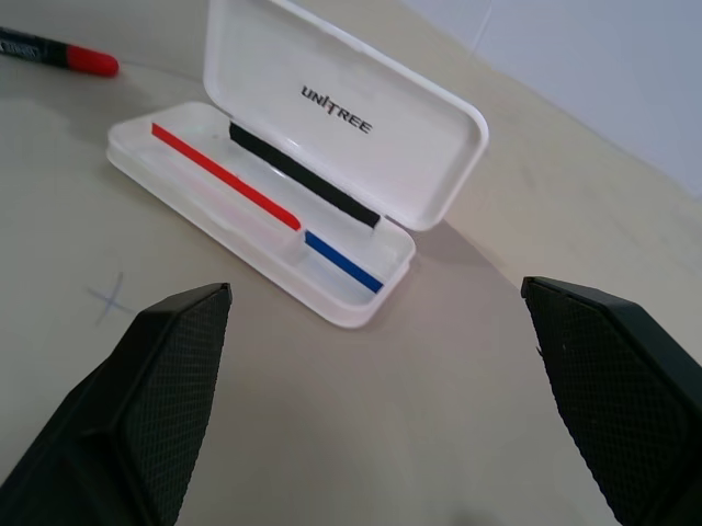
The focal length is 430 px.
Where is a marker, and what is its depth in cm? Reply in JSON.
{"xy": [67, 60], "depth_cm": 32.6}
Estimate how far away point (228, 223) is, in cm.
25.1
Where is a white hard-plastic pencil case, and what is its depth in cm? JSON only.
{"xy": [386, 136], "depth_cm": 25.3}
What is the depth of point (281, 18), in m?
0.251
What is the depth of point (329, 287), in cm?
25.0
